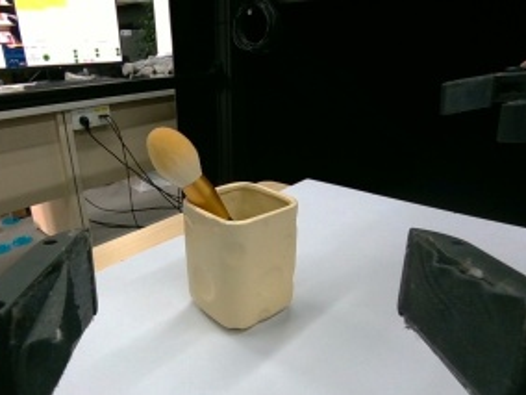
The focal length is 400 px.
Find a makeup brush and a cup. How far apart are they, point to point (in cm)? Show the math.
Makeup brush: at (175, 156), depth ≈ 32.4 cm
Cup: at (241, 247), depth ≈ 32.2 cm
Gap across the image ≈ 9.0 cm
Depth gap = 32.4 - 32.2 = 0.2 cm
Distance = sqrt(gap across the image^2 + depth gap^2) = sqrt(9.0^2 + 0.2^2) = 9.0 cm
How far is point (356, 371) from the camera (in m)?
0.318
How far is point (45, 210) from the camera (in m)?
1.978
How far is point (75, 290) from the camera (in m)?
0.087
